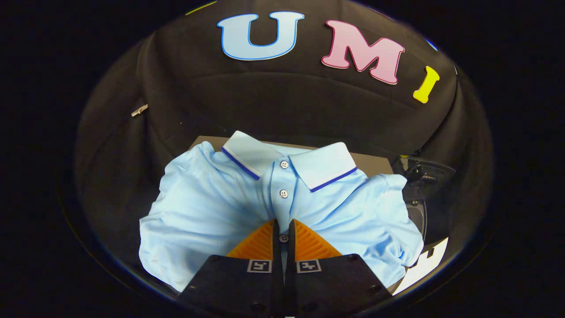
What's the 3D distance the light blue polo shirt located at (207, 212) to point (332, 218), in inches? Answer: roughly 5.9 inches
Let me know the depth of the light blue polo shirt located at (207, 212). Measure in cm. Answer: roughly 15.0 centimetres
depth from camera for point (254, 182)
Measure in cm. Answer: roughly 17.8 centimetres
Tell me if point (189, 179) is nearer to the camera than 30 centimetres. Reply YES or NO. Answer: YES
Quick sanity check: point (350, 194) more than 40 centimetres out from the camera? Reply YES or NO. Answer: NO
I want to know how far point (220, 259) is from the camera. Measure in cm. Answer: roughly 6.6 centimetres
